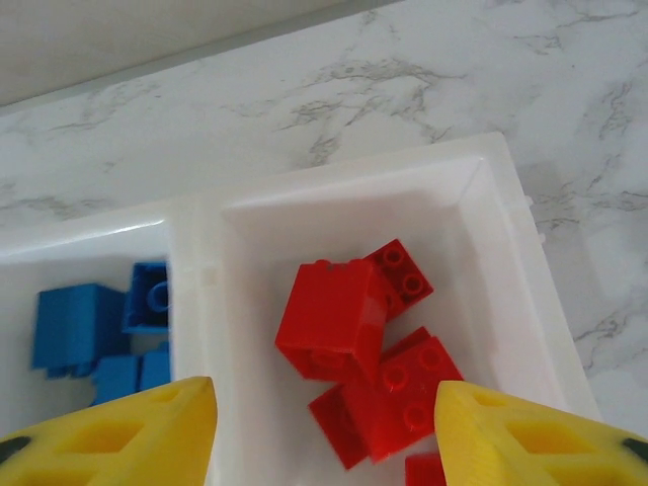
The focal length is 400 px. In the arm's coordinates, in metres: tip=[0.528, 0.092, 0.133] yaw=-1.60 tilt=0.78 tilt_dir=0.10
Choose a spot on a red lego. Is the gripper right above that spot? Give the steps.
Red lego: at (329, 336)
Where the gripper would land: (349, 395)
Offset right in the picture ~ -0.006 m
Offset up in the picture ~ 0.021 m
Picture right, in the arm's axes = (cos(yaw), sin(yaw)) = (cos(-1.60), sin(-1.60)) = (-0.029, -1.000)
Picture up, in the arm's axes = (-sin(yaw), cos(yaw)) = (1.000, -0.029)
Move = offset right * picture right + offset up * picture up = -0.006 * (-0.029, -1.000) + 0.021 * (1.000, -0.029) = (0.021, 0.005) m
Goal = tip + move = (0.528, 0.092) + (0.021, 0.005) = (0.549, 0.097) m
Length of the move = sqrt(0.021**2 + 0.005**2) = 0.022 m
Lined up (within 0.02 m)? 0.022 >= 0.02, so no
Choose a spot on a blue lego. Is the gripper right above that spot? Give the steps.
Blue lego: at (147, 299)
Where the gripper would land: (349, 395)
Offset right in the picture ~ -0.093 m
Offset up in the picture ~ 0.040 m
Picture right, in the arm's axes = (cos(yaw), sin(yaw)) = (cos(-1.60), sin(-1.60)) = (-0.029, -1.000)
Picture up, in the arm's axes = (-sin(yaw), cos(yaw)) = (1.000, -0.029)
Move = offset right * picture right + offset up * picture up = -0.093 * (-0.029, -1.000) + 0.040 * (1.000, -0.029) = (0.043, 0.092) m
Goal = tip + move = (0.528, 0.092) + (0.043, 0.092) = (0.571, 0.184) m
Length of the move = sqrt(0.043**2 + 0.092**2) = 0.102 m
Lined up (within 0.02 m)? 0.102 >= 0.02, so no
